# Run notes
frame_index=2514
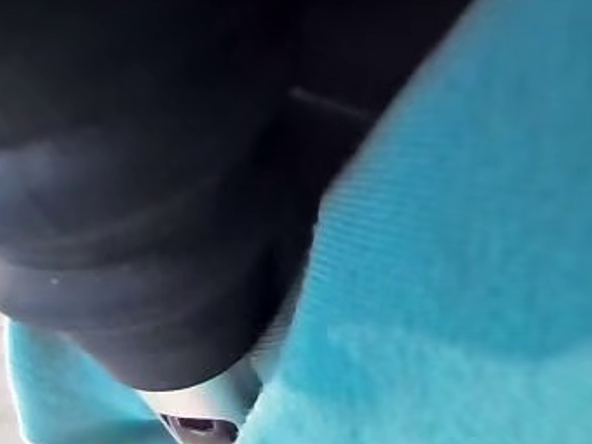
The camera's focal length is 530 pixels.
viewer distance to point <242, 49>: 49 mm
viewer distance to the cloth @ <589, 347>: 52 mm
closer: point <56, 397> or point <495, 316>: point <495, 316>
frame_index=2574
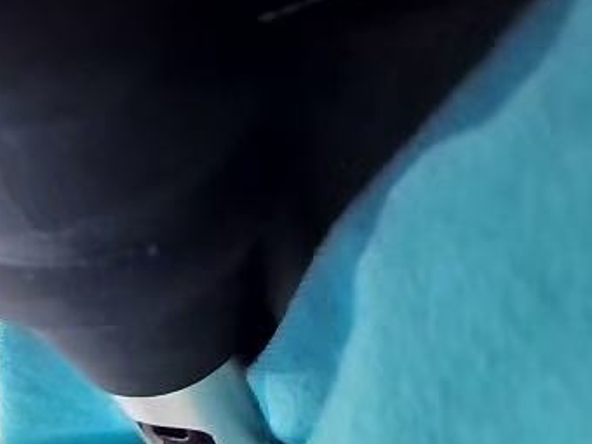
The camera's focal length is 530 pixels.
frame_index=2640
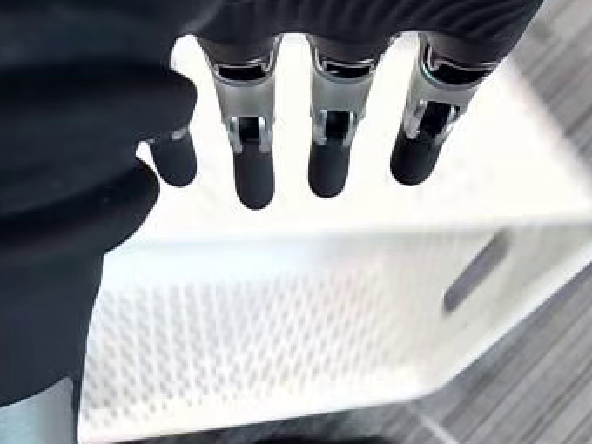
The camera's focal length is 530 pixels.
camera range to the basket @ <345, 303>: 450 mm
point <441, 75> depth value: 124 mm
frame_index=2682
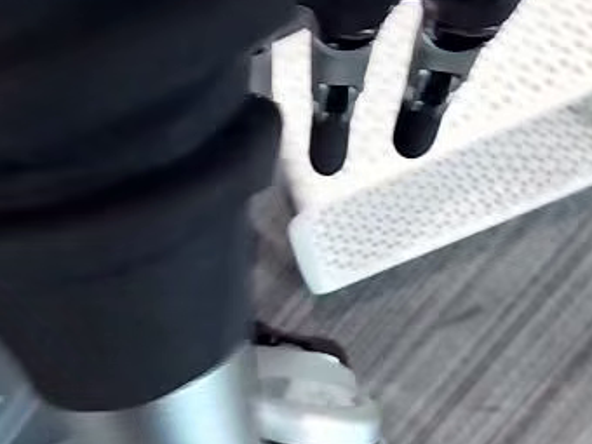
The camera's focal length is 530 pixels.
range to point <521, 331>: 562 mm
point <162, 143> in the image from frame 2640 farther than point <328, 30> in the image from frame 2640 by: 108 mm
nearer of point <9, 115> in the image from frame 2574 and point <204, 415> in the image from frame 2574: point <9, 115> in the image from frame 2574
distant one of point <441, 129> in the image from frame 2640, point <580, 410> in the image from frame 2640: point <580, 410> in the image from frame 2640
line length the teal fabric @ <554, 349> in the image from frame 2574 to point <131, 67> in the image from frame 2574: 44 mm
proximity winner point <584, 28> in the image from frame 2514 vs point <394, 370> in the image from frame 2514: point <584, 28> in the image from frame 2514
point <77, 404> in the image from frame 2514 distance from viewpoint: 98 mm
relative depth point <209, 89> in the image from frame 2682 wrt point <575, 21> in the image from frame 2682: -301 mm
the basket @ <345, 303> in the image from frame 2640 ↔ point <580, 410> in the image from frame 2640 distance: 373 mm
